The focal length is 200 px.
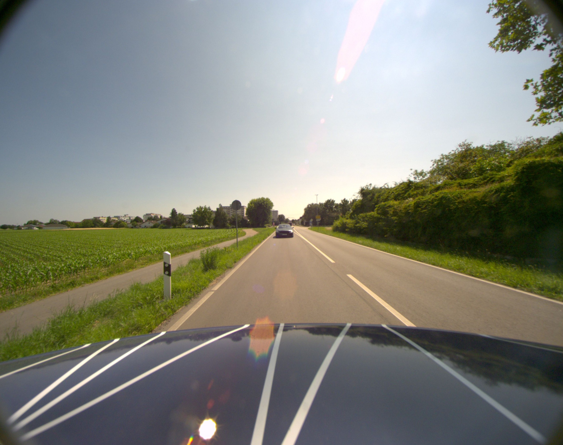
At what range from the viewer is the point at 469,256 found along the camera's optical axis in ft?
27.4

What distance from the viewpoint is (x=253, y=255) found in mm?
10297

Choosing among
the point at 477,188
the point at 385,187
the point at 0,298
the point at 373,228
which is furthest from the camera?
the point at 385,187

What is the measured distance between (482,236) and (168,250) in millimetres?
19186

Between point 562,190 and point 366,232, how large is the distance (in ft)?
40.5

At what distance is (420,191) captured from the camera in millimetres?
14119

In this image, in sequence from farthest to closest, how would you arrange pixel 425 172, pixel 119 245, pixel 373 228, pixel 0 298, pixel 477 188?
pixel 119 245, pixel 425 172, pixel 373 228, pixel 477 188, pixel 0 298

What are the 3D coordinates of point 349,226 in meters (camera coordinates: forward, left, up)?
(22.72, -7.71, -0.26)

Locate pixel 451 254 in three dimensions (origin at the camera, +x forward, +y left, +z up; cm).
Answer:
(861, -738, -129)

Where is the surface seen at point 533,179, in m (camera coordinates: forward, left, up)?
(6.37, -8.08, 1.45)

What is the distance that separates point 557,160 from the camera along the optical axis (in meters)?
6.82

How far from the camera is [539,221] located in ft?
20.5

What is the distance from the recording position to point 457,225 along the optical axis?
8.81m

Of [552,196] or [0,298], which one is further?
[0,298]

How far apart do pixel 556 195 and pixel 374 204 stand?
13.7 metres

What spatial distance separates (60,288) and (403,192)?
19916mm

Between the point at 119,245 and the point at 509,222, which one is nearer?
the point at 509,222

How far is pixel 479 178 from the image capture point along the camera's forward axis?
1043cm

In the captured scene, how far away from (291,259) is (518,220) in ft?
26.3

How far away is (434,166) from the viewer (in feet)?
59.7

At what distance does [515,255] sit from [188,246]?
19816 millimetres

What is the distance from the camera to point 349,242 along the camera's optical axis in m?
15.9

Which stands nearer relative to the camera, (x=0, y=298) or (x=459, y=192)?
(x=0, y=298)
